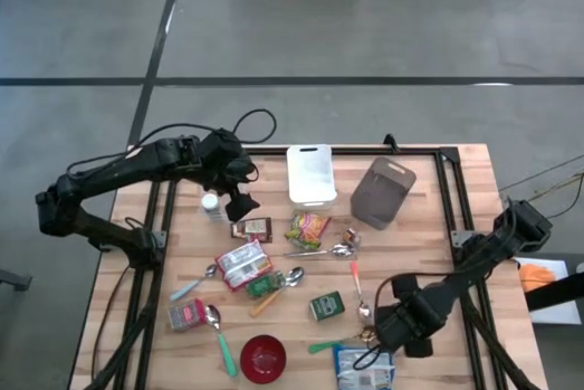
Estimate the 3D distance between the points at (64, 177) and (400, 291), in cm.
74.4
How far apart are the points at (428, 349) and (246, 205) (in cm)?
51.6
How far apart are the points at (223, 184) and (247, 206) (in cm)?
7.2
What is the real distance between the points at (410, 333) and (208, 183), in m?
0.52
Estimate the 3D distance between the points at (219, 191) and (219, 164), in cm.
10.0
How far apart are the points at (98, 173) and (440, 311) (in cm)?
67.4
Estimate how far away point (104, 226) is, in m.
0.80
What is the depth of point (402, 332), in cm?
70.3
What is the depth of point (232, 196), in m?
0.79
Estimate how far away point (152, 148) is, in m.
0.67
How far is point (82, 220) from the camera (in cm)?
72.8
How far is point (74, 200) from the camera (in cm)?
64.5
